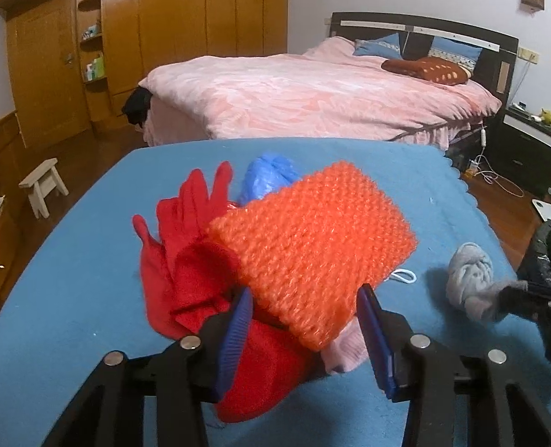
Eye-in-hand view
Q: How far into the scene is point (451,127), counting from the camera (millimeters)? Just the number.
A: 975
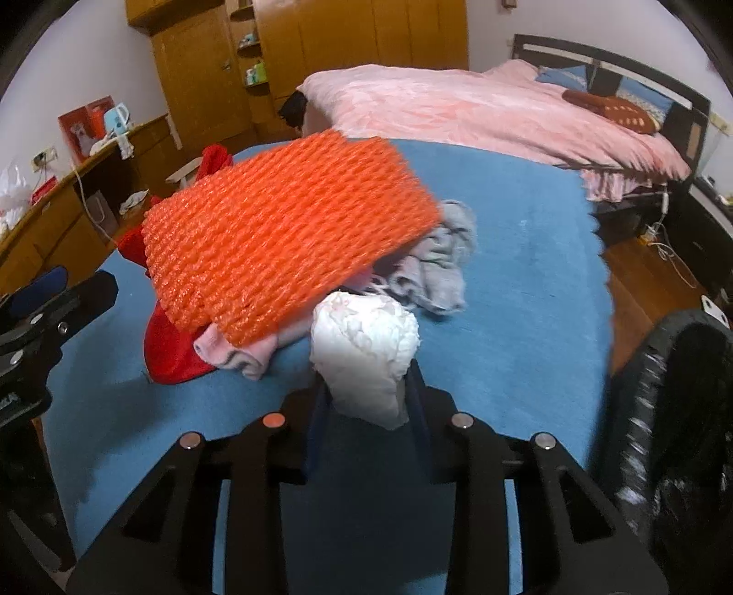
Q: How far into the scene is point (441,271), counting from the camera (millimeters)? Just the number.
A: 161
